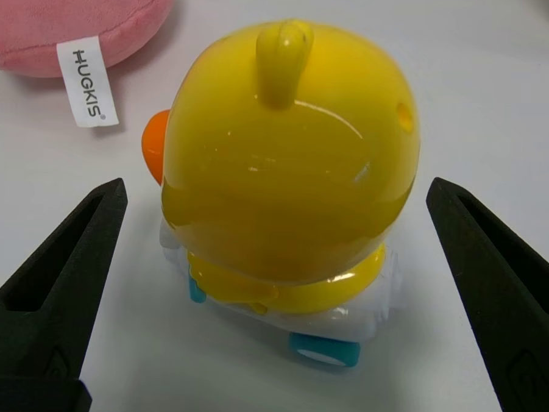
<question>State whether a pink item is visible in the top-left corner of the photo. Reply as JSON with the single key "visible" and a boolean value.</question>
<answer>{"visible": true}</answer>
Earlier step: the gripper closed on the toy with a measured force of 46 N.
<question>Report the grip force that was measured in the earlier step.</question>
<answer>46 N</answer>
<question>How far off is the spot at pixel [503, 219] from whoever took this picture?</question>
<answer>About 17.6 centimetres.</answer>
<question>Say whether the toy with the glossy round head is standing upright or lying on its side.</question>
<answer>Standing upright</answer>
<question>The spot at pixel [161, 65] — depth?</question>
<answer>23.0 centimetres.</answer>
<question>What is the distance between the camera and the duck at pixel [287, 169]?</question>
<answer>6.4 centimetres from the camera.</answer>
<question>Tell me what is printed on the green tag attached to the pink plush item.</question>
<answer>The tag is white, not green; it reads HUGKIS.</answer>
